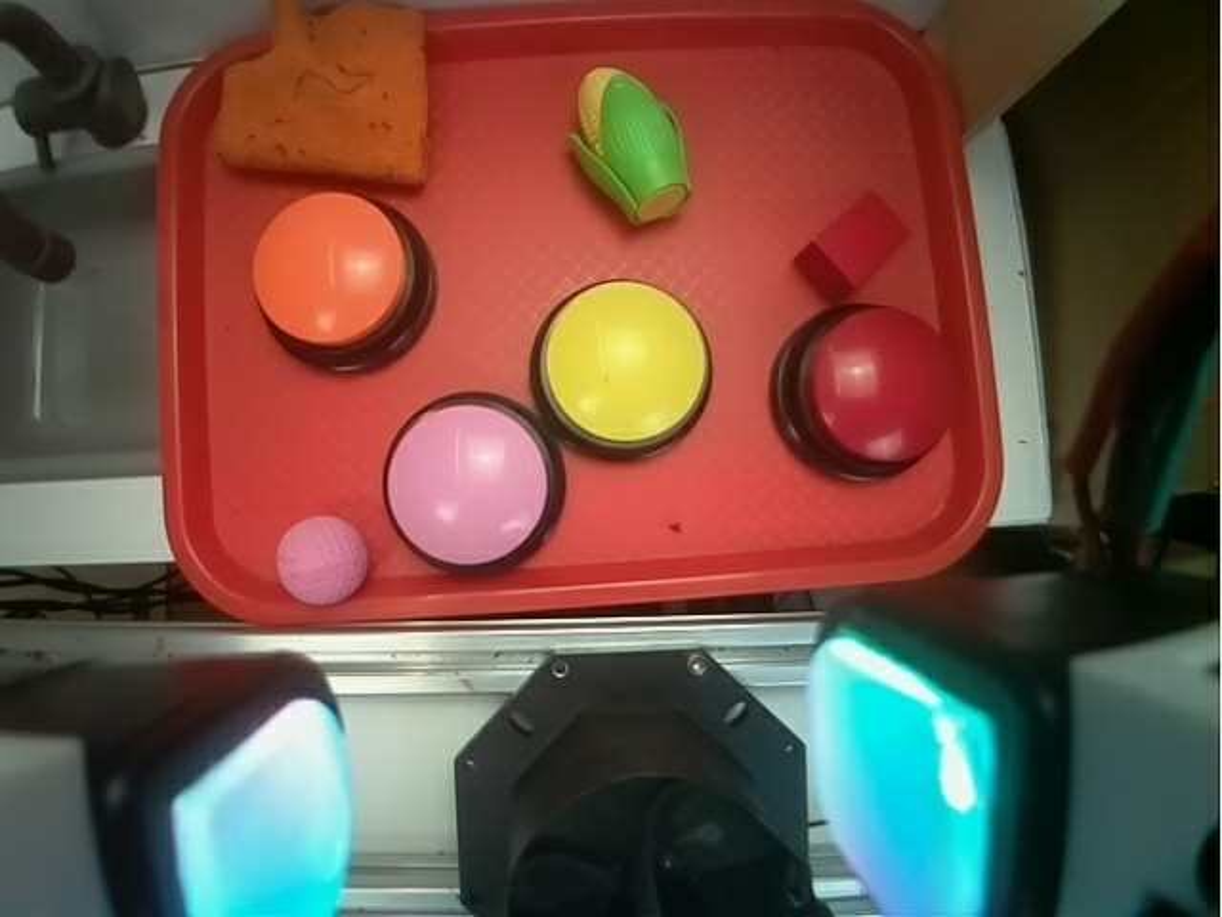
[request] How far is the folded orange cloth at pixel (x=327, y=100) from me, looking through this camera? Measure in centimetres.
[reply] 28.8 cm
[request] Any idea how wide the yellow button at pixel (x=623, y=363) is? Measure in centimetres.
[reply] 8.1 cm
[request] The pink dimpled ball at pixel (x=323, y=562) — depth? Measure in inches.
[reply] 10.9 in
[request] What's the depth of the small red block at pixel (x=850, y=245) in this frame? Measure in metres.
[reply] 0.302 m
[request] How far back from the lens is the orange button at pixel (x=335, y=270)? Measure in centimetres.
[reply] 27.5 cm
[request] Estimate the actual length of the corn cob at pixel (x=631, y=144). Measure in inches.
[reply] 2.9 in
